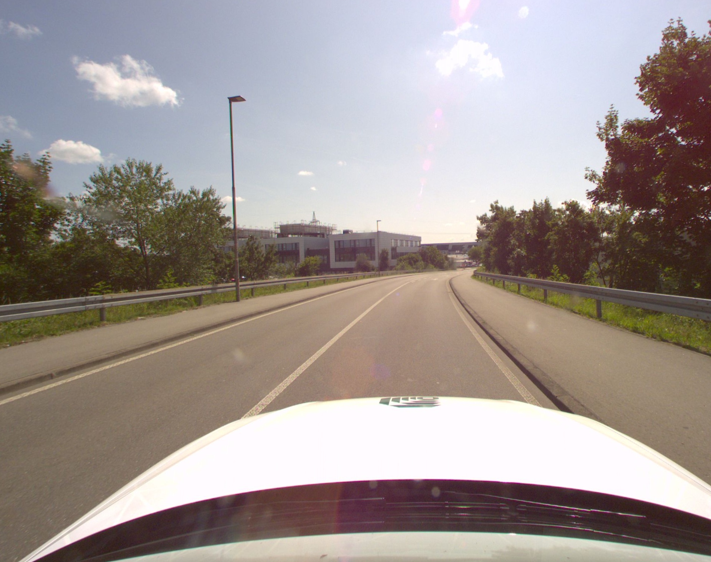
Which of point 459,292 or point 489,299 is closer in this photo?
point 489,299

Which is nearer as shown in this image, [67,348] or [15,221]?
[67,348]

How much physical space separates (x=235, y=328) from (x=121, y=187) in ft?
32.7

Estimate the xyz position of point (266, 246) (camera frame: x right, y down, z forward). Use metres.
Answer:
(-5.96, -2.41, 26.50)

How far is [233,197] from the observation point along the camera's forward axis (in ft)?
50.4

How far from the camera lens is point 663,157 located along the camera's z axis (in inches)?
382

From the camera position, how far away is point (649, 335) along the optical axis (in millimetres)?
5748

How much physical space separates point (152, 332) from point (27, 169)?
9247mm

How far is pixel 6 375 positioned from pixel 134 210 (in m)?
9.65

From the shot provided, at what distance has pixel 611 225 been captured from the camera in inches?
741

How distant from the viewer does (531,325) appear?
7.59m

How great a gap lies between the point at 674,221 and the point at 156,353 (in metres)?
15.2

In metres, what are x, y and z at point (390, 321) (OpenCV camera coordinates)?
(1.00, 1.05, 9.67)

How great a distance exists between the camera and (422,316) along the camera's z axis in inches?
410

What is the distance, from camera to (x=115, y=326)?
9866 mm

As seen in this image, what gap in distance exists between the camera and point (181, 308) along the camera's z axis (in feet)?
41.7

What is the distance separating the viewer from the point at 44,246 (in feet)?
47.5

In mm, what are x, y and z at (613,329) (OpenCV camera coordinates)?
(5006, 944, 6449)

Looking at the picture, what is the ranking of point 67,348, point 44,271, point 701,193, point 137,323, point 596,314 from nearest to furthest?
point 67,348 < point 596,314 < point 137,323 < point 701,193 < point 44,271

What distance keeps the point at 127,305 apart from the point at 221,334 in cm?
447

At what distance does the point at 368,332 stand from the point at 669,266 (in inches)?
421

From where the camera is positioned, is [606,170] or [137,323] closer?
[137,323]

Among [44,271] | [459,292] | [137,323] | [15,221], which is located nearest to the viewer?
[137,323]
